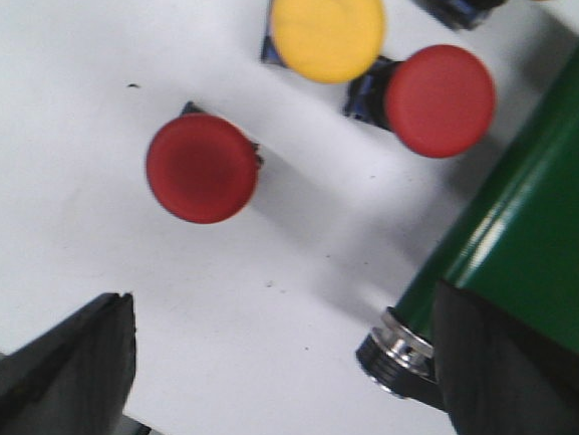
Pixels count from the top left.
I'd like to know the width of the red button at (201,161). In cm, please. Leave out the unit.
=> 3.8
